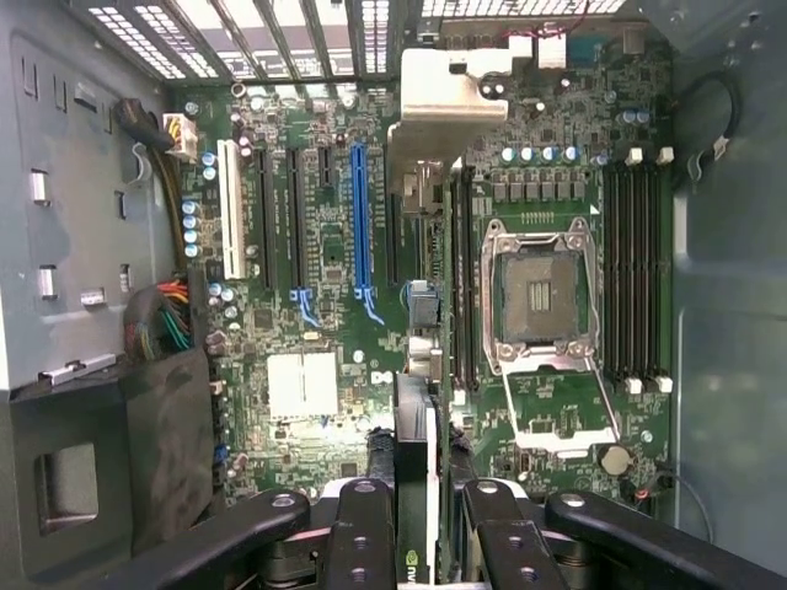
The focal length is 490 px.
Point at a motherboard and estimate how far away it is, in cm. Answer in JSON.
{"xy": [310, 277], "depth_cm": 31.6}
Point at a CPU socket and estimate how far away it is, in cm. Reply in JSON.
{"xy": [539, 295], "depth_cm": 31.9}
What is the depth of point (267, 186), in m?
0.31
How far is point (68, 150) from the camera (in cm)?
21.2
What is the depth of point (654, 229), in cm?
31.7
